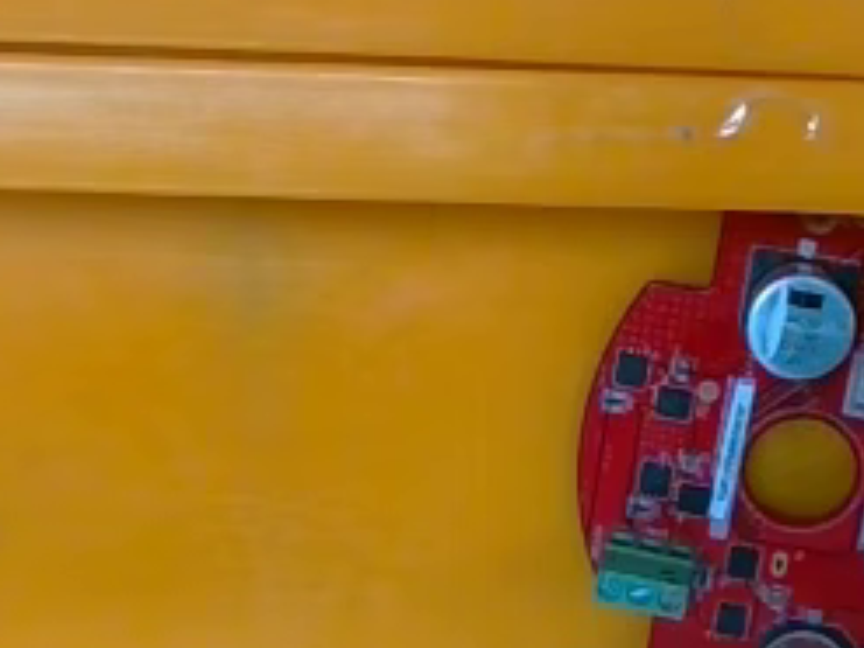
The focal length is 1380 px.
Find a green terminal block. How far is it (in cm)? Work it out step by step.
Position in the image: (631, 572)
Edge pixels: (601, 569), (690, 586)
Size in pixels = sqrt((690 - 601)**2 + (586 - 569)**2) = 91 px
True size ~ 1.5 cm
Depth = focal length * true size / size in pixels = 1380 * 1.5 / 91 = 22.7 cm
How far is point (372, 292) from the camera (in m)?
0.225
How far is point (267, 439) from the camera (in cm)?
23.3
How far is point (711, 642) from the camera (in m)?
0.238
